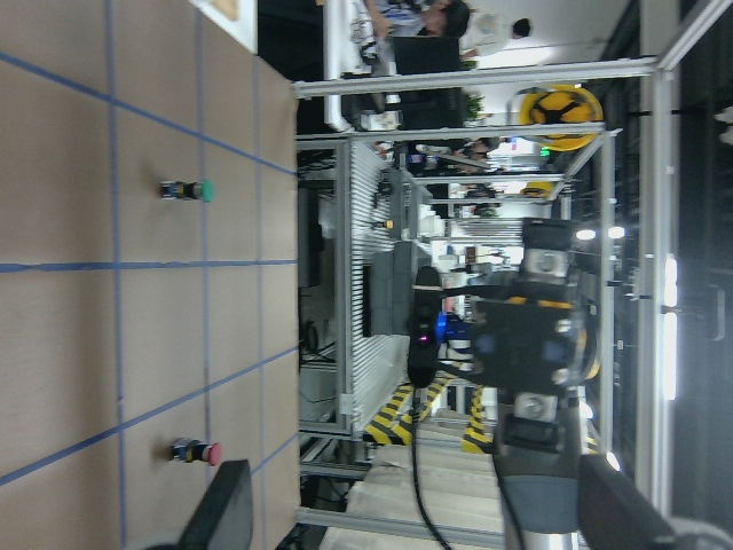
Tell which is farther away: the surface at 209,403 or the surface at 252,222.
I think the surface at 252,222.
